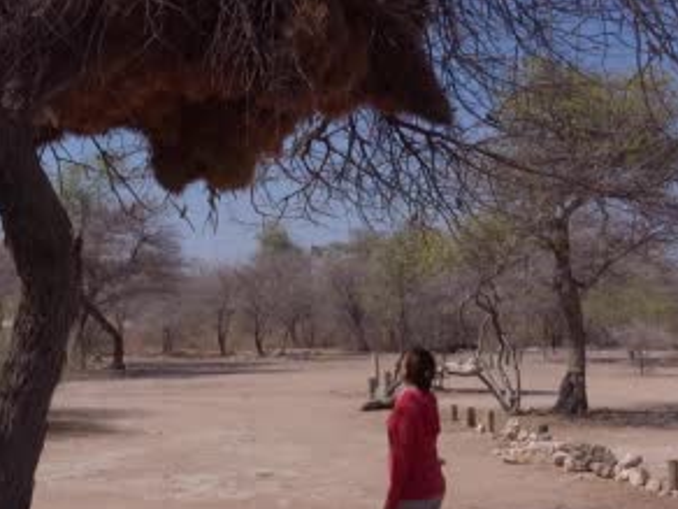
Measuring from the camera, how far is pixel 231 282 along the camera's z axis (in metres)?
65.3

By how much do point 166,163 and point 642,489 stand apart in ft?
27.7

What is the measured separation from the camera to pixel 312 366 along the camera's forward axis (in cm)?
4897

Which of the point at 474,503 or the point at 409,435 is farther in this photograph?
the point at 474,503

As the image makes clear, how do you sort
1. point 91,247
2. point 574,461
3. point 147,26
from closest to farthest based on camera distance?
point 147,26 → point 574,461 → point 91,247

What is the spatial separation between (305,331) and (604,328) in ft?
57.1

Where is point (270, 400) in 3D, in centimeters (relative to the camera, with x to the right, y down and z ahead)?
(-164, 348, 2851)

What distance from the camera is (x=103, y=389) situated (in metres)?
33.1

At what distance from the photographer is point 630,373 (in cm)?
4120

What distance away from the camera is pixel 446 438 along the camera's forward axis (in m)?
19.6

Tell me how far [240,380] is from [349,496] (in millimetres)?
25315

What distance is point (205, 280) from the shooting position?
66.3m

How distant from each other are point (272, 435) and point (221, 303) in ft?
148

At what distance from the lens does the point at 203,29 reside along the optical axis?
19.4ft

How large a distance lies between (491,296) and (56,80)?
1914 centimetres

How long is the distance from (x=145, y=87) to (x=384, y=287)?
4439 cm

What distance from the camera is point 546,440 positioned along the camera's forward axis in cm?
1704

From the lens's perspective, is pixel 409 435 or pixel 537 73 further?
pixel 537 73

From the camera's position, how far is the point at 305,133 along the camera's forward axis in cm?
784

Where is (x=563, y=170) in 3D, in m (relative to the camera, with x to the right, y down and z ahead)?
(1.90, -0.71, 10.29)

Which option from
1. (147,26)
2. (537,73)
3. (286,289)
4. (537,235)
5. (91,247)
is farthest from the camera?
(286,289)

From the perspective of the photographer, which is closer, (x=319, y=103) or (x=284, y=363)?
(x=319, y=103)

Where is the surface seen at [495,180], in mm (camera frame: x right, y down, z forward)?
(1087, -519, 8408)
